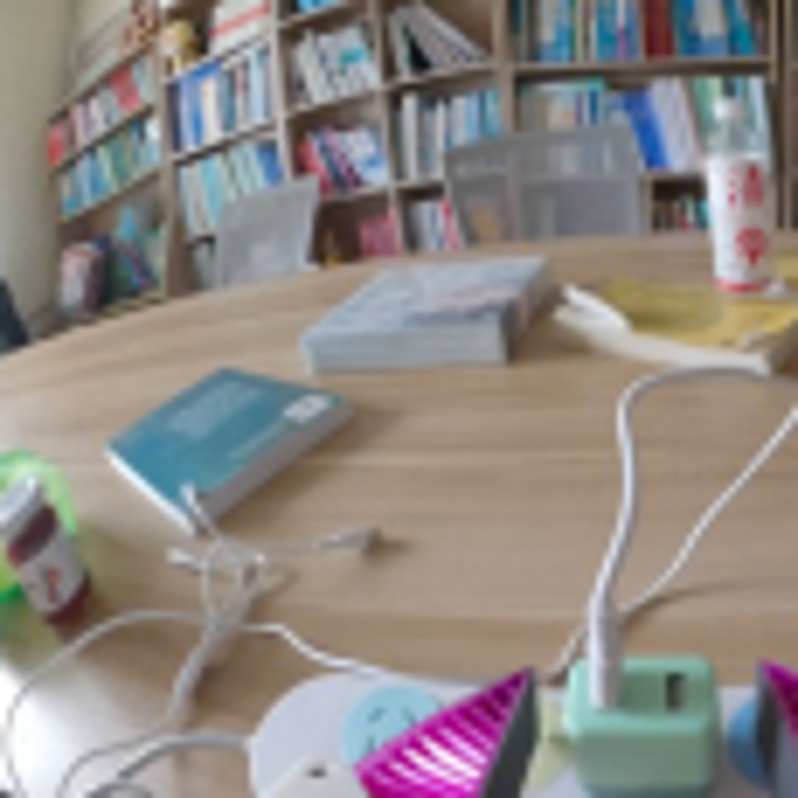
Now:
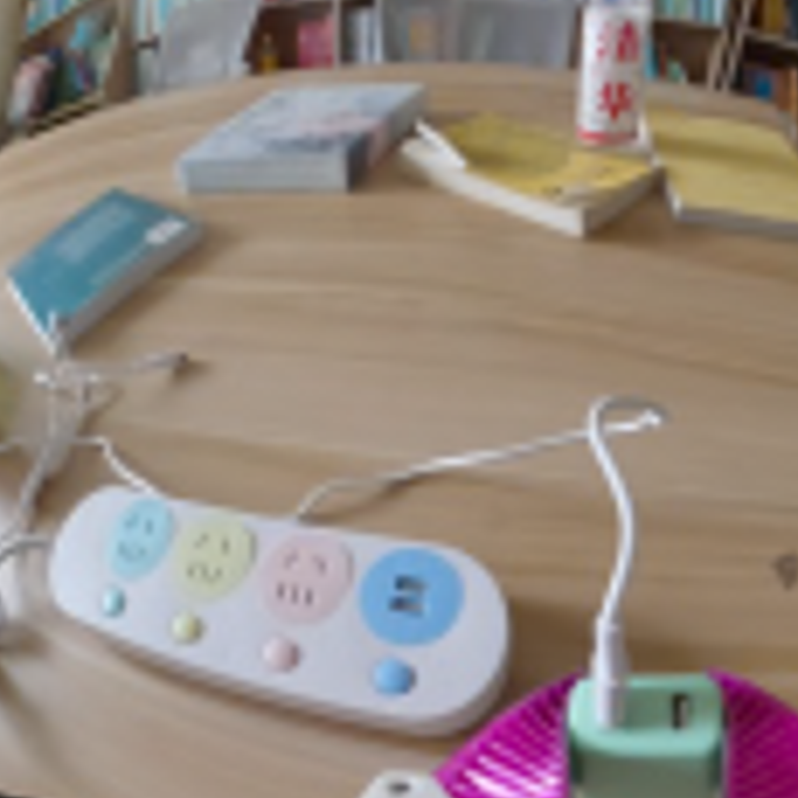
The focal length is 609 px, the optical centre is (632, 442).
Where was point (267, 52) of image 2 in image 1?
[330, 249]
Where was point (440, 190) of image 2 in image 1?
[604, 354]
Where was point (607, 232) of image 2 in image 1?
[785, 373]
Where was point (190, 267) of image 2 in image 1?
[347, 445]
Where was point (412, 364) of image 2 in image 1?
[658, 520]
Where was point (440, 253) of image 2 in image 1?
[635, 412]
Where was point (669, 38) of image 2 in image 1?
hidden
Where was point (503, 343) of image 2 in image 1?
[742, 488]
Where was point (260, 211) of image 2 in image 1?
[412, 388]
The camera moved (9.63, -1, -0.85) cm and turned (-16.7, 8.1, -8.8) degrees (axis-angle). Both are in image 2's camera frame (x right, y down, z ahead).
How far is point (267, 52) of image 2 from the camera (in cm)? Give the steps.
Match in image 1: (330, 249)
Lens distortion: too large to triangulate
Depth ≈ 140.4 cm
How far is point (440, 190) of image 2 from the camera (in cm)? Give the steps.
Match in image 1: (604, 354)
Lens distortion: too large to triangulate
Depth ≈ 48.2 cm
